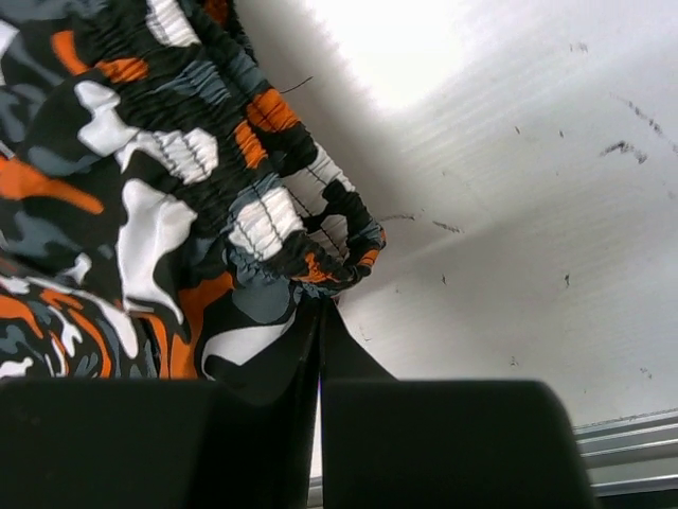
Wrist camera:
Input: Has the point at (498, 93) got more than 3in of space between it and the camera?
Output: yes
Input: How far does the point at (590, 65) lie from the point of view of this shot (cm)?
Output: The point at (590, 65) sits about 13.5cm away.
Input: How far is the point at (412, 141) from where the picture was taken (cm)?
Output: Depth: 16.2cm.
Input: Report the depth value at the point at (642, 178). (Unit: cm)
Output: About 14.7cm from the camera.
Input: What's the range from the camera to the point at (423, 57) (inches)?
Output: 5.8in.
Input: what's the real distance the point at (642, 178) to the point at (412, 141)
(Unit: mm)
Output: Roughly 83mm in a straight line.
